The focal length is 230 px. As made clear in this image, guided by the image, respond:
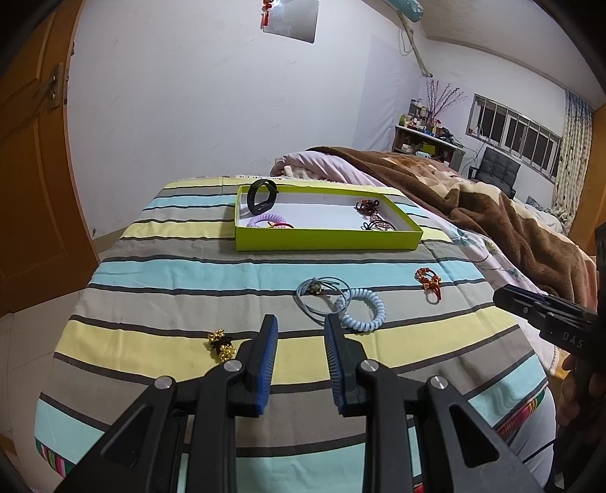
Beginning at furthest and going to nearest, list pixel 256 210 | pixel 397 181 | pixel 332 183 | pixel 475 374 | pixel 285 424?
pixel 397 181, pixel 332 183, pixel 256 210, pixel 475 374, pixel 285 424

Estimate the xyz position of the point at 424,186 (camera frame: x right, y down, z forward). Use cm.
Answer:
(44.6, -26.6, 71.5)

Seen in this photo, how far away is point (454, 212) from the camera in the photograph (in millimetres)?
652

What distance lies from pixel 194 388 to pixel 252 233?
0.726 ft

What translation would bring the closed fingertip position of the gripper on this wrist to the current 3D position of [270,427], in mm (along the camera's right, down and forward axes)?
(-20, 82, 1)

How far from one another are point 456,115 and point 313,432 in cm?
298.7

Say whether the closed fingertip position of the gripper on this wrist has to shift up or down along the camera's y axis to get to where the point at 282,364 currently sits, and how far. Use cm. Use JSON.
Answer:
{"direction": "down", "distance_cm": 5.0}

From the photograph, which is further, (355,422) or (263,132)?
(263,132)

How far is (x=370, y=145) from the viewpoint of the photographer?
200.4 cm

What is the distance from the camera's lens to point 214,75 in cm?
89.5

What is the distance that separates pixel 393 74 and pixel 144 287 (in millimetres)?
2578

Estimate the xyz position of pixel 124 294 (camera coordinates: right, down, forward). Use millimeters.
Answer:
(-194, 38, 202)

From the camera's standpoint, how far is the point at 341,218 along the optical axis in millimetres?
392

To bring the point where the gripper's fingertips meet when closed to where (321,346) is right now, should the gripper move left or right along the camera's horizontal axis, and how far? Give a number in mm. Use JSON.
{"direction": "right", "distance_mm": 20}

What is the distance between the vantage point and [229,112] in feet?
3.58

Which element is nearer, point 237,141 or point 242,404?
point 242,404

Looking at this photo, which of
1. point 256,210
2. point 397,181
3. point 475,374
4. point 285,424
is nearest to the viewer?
point 285,424

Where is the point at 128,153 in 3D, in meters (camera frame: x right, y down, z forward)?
(-0.880, -0.552, 0.867)

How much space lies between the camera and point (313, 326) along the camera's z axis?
21.3 cm

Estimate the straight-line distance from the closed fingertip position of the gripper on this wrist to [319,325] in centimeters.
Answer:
9.0

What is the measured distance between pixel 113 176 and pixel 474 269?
1464 mm

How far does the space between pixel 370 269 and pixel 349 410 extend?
24.0 cm

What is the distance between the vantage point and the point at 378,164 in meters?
0.79

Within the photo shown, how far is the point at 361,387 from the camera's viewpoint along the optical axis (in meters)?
0.07

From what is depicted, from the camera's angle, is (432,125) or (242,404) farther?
(432,125)

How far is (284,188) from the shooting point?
0.40 meters

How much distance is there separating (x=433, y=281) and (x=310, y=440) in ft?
0.82
